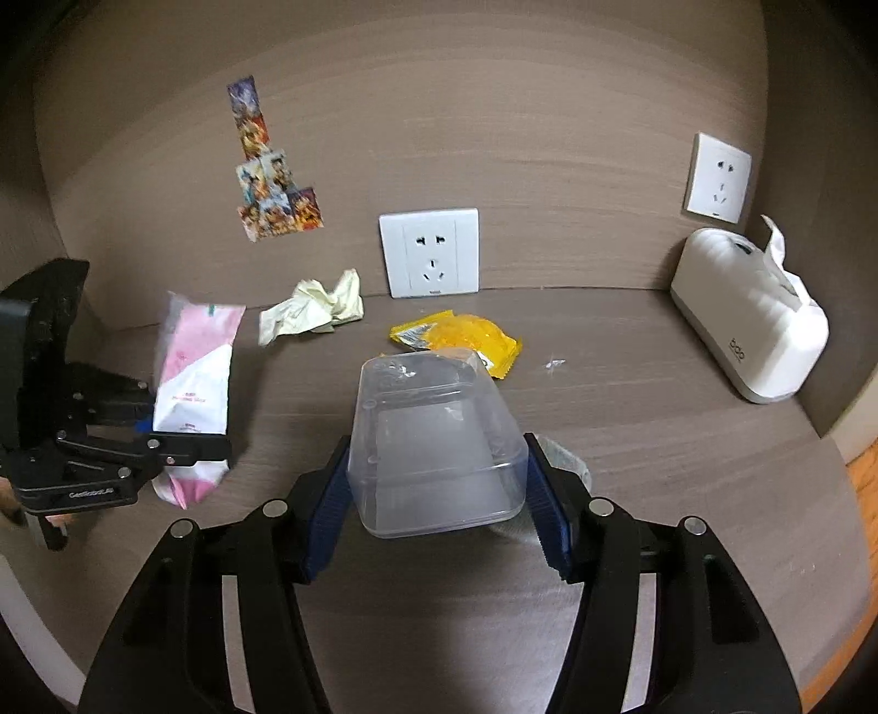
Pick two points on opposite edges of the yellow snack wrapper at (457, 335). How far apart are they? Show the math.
Physical size ≈ 9.1 cm
Edge pixels: (413, 320), (516, 357)
Size in pixels = √((516 − 413)² + (357 − 320)²) = 109 px
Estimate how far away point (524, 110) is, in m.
0.205
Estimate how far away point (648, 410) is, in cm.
20.9
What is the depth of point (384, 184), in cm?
25.5
